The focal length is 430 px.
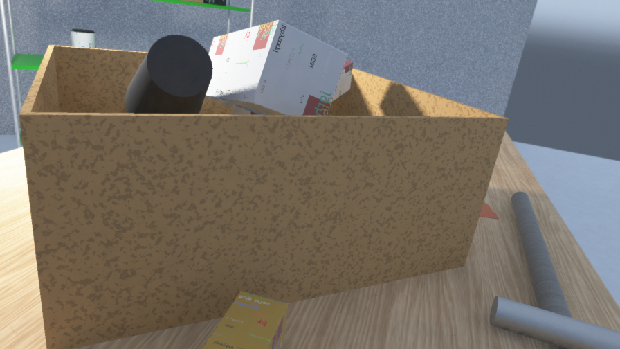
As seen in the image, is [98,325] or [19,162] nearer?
[98,325]

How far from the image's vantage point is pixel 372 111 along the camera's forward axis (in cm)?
60.8

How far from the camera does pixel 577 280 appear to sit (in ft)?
1.58

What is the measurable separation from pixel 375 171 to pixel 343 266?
3.75 inches

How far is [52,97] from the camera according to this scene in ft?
1.36

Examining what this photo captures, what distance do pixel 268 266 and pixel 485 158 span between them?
24.0 cm

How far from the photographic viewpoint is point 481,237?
1.808 feet

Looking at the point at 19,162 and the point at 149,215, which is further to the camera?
the point at 19,162

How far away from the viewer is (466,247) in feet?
1.53

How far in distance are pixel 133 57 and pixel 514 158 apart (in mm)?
792

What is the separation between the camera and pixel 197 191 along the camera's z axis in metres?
0.30

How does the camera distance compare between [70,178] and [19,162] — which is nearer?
[70,178]

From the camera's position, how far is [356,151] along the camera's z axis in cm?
35.0

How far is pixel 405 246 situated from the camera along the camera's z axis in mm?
421

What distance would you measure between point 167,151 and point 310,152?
10.6 centimetres

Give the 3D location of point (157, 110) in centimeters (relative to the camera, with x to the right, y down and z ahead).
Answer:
(-13.3, -5.6, 37.2)

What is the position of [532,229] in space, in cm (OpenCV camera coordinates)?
(27.8, 6.9, 53.4)
